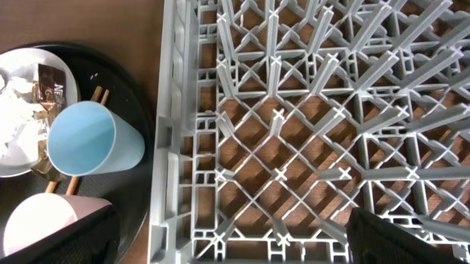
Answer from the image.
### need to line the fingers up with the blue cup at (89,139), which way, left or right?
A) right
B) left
B)

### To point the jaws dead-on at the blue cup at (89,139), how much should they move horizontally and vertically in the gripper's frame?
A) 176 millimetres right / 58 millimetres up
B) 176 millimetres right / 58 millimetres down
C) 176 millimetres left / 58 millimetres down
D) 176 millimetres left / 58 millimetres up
C)

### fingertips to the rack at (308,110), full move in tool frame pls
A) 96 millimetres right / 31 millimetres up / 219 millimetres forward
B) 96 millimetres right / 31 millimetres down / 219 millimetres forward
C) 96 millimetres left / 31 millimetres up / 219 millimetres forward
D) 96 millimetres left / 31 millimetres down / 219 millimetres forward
B)

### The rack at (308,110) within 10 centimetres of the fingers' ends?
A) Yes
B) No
B)

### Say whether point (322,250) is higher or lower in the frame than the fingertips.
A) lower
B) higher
A)

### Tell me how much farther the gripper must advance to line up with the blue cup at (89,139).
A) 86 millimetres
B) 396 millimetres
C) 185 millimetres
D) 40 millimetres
C)

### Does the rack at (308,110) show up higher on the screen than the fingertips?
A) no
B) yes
B)

